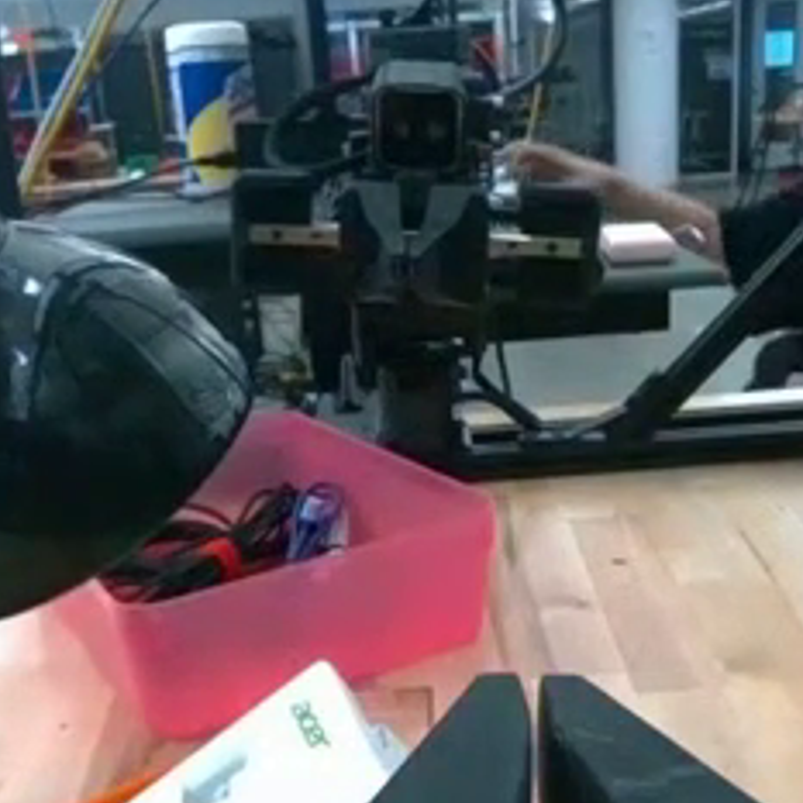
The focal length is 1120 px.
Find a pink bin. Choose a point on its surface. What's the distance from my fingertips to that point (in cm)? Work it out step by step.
Where the fingertips would meet: pixel (533, 725), depth ≈ 11.0 cm
Pink bin: pixel (377, 604), depth ≈ 50.6 cm
Ahead = object depth − fingertip depth = 50.6 − 11.0 = 39.6 cm
Right of the fingertips ≈ -3.4 cm
Down from the fingertips ≈ 1.5 cm
Total distance = √(ahead² + right² + down²) = √(39.6² + (-3.4)² + 1.5²) = 39.8 cm
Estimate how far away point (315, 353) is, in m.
0.708
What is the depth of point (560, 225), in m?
0.578
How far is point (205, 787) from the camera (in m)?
0.297
